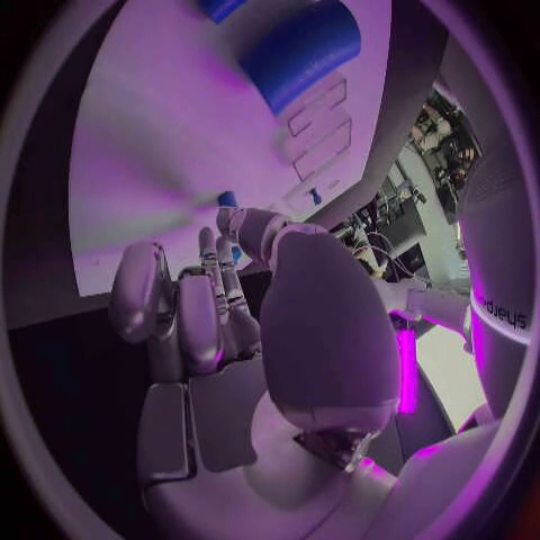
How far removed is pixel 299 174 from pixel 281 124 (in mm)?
50

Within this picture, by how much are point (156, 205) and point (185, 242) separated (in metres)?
0.075

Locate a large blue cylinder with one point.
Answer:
(297, 51)

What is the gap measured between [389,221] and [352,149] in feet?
4.984

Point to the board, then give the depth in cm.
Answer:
[146, 158], 7.3 cm

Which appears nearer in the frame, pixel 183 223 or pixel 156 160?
pixel 156 160

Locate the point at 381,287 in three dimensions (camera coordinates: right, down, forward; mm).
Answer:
(333, 43, 357)

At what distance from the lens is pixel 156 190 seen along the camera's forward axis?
0.323ft

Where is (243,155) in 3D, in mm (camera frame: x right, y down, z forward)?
(-20, -81, 120)

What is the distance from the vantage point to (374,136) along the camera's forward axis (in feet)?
0.543

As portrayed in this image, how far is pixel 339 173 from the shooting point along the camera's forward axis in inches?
8.66

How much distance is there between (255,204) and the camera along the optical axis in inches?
7.74

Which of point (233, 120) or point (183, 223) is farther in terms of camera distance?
point (183, 223)

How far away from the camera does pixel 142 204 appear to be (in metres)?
0.098

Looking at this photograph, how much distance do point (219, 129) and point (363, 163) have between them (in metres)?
0.279

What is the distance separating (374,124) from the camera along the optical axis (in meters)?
0.138

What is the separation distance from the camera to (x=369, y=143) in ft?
0.577

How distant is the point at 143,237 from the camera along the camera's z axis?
12.4cm

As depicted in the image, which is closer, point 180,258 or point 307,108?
point 307,108
